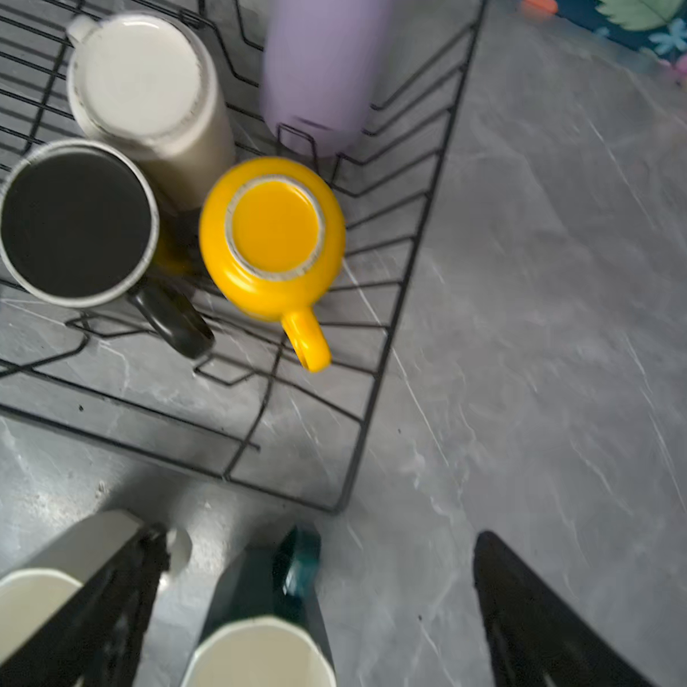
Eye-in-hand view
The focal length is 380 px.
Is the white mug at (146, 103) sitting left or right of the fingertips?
left

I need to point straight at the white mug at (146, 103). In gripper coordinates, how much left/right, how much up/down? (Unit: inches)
3.5 inches to the left, 3.8 inches up

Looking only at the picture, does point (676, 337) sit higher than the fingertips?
yes

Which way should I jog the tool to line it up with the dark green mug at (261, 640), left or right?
left

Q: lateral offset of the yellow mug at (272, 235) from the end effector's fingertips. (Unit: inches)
0.7 inches to the left

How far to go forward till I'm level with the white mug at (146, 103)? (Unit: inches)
approx. 7.1 inches

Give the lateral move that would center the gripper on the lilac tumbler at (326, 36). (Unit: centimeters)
1.0 centimeters to the right

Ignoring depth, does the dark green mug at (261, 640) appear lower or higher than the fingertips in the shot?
lower

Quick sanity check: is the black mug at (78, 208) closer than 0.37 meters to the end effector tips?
yes

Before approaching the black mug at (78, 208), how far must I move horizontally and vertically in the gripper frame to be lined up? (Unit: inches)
4.5 inches to the left, 2.1 inches up

